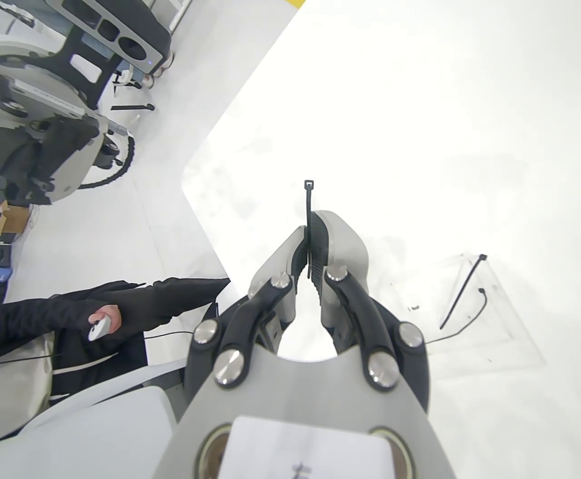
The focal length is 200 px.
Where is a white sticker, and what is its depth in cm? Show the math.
Position in the image: (263, 448)
Endpoints: (226, 447), (390, 447)
Apparent size = 390 - 226 = 164 px
Real size: about 3.6 cm
Depth = focal length * real size / apparent size = 200 * 3.6 / 164 = 4.4 cm
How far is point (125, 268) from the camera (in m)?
1.739
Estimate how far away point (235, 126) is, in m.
0.397
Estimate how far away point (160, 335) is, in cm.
140.8
